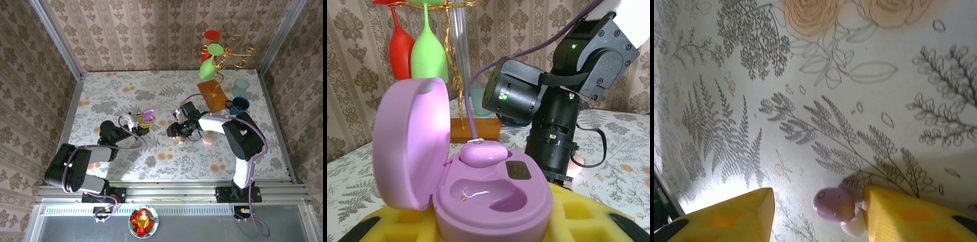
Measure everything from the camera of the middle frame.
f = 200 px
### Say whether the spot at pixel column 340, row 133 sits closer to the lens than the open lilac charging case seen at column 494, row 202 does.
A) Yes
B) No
B

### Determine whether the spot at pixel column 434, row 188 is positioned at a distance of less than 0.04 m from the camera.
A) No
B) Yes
A

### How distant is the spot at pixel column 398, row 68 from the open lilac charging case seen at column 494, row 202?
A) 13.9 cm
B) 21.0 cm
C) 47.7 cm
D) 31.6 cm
C

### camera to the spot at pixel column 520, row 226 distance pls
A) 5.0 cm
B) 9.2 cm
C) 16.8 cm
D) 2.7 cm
A

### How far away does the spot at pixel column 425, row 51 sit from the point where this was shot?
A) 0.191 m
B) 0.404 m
B

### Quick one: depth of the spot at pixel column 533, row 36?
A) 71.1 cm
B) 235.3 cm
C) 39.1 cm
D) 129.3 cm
A

